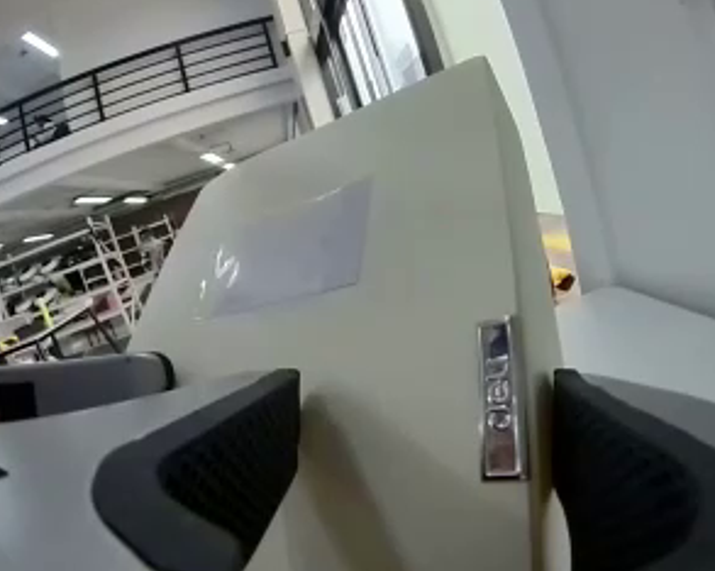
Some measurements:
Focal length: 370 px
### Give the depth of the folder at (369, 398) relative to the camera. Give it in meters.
Roughly 0.098 m.

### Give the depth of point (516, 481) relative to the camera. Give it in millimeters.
About 70 mm from the camera.

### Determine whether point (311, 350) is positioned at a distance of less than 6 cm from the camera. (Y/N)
N.

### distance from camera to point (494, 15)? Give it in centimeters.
I'd say 97.3 cm.

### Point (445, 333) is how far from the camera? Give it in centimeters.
I'd estimate 9.2 cm.

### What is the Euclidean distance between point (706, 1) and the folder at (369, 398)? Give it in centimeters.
That's roughly 54.0 cm.

